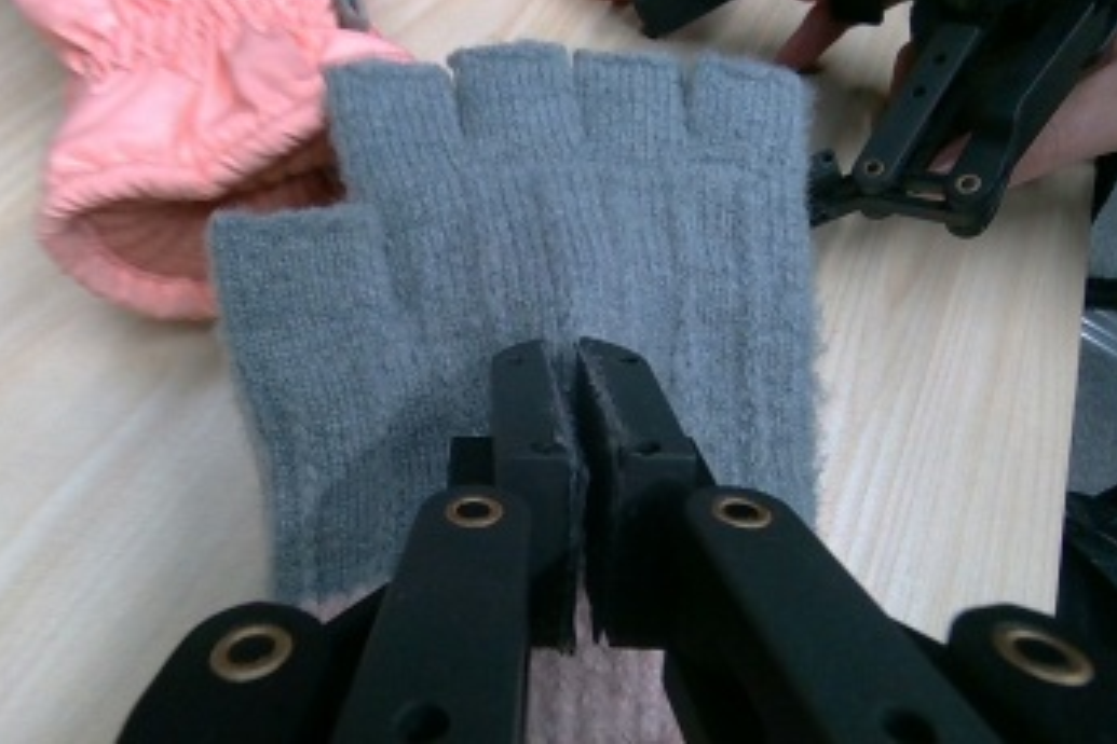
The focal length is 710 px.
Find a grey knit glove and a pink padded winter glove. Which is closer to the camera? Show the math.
Grey knit glove: pixel (574, 208), depth ≈ 12.6 cm
Pink padded winter glove: pixel (195, 56), depth ≈ 15.4 cm
Comparison: 12.6 < 15.4
Answer: grey knit glove
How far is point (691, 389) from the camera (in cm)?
12.5
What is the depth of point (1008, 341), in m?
0.233
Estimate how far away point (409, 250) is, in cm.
11.9
